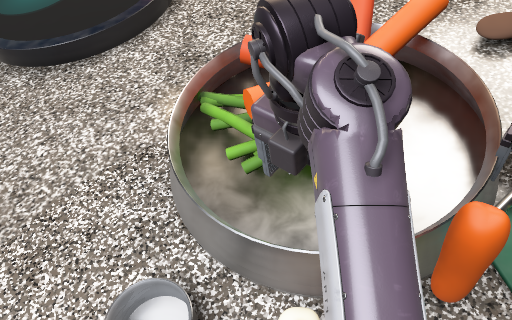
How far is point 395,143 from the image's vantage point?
0.854 feet

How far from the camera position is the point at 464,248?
0.39 metres

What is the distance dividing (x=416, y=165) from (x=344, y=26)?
1.417 ft

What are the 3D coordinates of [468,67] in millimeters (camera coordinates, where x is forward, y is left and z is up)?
(687, -355, 154)

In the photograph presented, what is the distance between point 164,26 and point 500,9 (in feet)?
2.64

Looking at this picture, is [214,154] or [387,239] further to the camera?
[214,154]

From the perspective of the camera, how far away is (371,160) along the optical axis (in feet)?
0.80

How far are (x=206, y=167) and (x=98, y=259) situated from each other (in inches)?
9.03

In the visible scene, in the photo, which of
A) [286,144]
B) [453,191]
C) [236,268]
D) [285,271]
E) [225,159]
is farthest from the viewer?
[225,159]

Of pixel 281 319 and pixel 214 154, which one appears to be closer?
pixel 281 319

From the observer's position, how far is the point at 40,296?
24.36 inches

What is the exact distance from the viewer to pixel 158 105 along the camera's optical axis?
871 millimetres

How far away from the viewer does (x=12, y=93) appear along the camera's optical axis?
97.0 cm

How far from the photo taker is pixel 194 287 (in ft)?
1.95

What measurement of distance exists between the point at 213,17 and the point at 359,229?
3.106 feet

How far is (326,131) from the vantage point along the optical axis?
0.27 m

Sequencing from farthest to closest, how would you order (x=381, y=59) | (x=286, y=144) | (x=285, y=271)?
(x=285, y=271)
(x=286, y=144)
(x=381, y=59)

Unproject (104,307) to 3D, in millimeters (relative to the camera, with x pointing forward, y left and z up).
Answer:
(594, 219, -213)

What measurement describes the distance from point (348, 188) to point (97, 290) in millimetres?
500

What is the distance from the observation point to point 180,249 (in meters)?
0.64

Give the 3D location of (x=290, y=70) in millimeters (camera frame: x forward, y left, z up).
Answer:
(311, -26, 68)

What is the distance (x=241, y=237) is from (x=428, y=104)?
1.443ft

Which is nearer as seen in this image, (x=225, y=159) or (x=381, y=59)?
(x=381, y=59)
